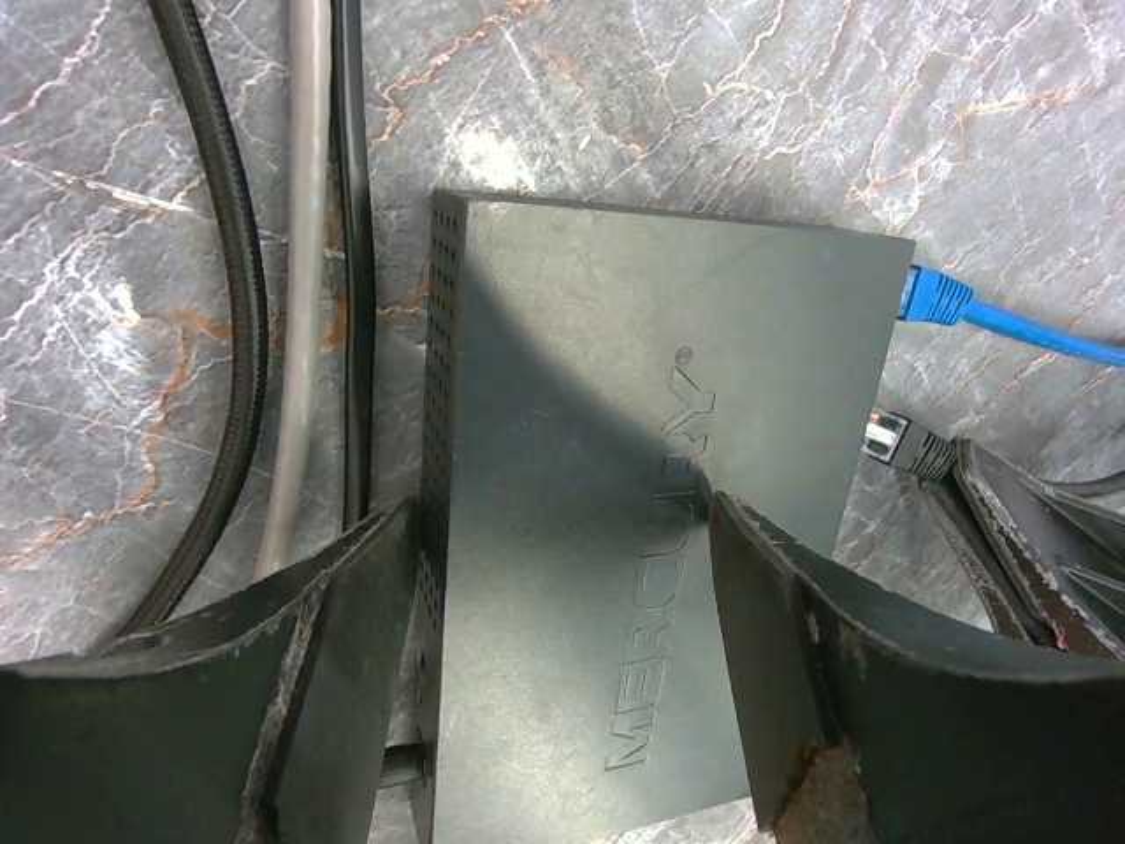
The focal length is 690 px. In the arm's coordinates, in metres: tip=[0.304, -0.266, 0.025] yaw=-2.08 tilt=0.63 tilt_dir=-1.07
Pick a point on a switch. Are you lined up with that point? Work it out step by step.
Switch: at (598, 405)
Going straight down, the gripper lands at: (565, 510)
Gap right in the picture ~ 0.003 m
Gap up in the picture ~ 0.028 m
Picture right, in the arm's axes = (cos(yaw), sin(yaw)) = (cos(-2.08), sin(-2.08)) = (-0.487, -0.873)
Picture up, in the arm's axes = (-sin(yaw), cos(yaw)) = (0.873, -0.487)
Move = gap right * picture right + gap up * picture up = 0.003 * (-0.487, -0.873) + 0.028 * (0.873, -0.487) = (0.023, -0.016) m
Goal = tip + move = (0.304, -0.266) + (0.023, -0.016) = (0.327, -0.282) m
Length of the move = sqrt(0.023**2 + (-0.016)**2) = 0.028 m
Lined up (within 0.02 m)? 0.028 >= 0.02, so no
